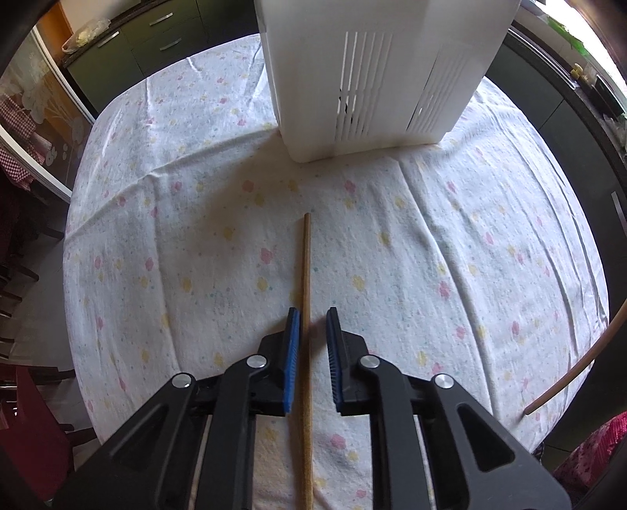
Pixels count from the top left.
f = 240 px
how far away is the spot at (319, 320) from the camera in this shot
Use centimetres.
12.9
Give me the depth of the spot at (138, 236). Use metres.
0.145
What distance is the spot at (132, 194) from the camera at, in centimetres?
15.6
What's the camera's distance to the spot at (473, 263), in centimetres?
13.9
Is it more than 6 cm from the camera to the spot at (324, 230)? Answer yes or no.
yes
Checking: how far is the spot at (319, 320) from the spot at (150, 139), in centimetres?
22.2
